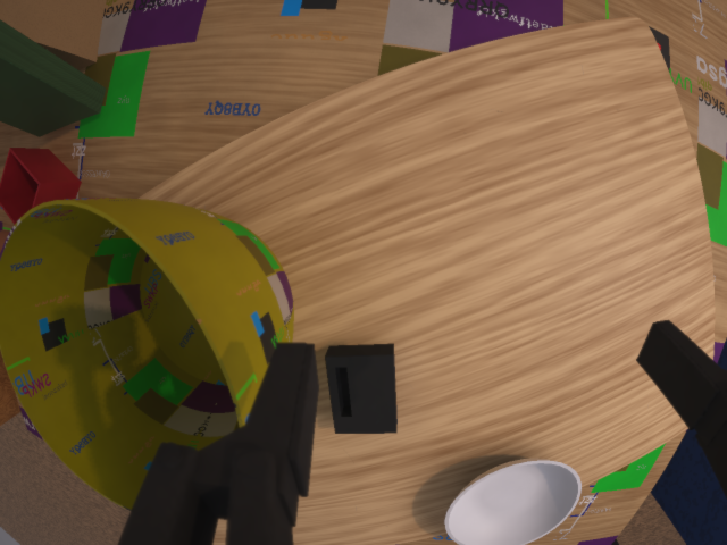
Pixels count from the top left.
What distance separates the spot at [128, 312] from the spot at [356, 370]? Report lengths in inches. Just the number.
6.8

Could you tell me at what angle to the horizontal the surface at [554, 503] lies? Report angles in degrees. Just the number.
46

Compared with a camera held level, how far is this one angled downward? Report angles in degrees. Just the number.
77

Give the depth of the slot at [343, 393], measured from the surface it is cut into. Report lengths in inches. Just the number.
0.5

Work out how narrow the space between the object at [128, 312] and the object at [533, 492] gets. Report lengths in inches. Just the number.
6.1

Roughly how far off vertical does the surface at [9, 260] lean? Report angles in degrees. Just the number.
0

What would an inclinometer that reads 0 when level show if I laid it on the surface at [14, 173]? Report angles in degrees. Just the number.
90

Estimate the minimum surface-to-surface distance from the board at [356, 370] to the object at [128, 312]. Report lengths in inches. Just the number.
0.9

